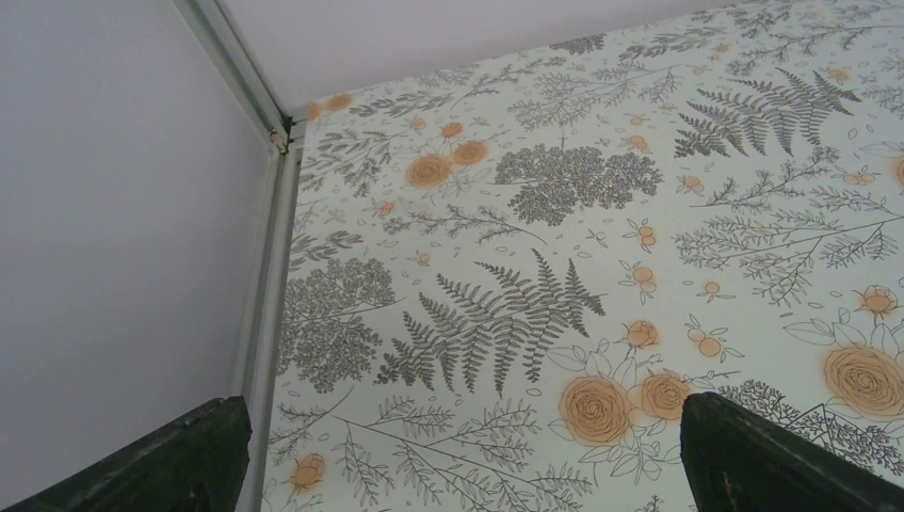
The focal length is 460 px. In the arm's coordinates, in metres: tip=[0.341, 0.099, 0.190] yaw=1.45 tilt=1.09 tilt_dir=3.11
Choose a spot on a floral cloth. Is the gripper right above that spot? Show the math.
Floral cloth: pixel (512, 213)
Going straight down, the gripper lands: below the image
Gap right in the image: about 0.010 m
Gap up in the image: about 0.213 m
Image right, in the arm's axes = (cos(yaw), sin(yaw)) = (cos(1.45), sin(1.45)) = (0.121, 0.993)
Image up, in the arm's axes = (-sin(yaw), cos(yaw)) = (-0.993, 0.121)
Move = gap right * image right + gap up * image up = 0.010 * (0.121, 0.993) + 0.213 * (-0.993, 0.121) = (-0.210, 0.036) m
New position = tip + move = (0.341, 0.099) + (-0.210, 0.036) = (0.131, 0.135) m
Length of the move = sqrt((-0.210)^2 + 0.036^2) = 0.213 m
Lined up (within 0.02 m)? 0.213 >= 0.02, so no
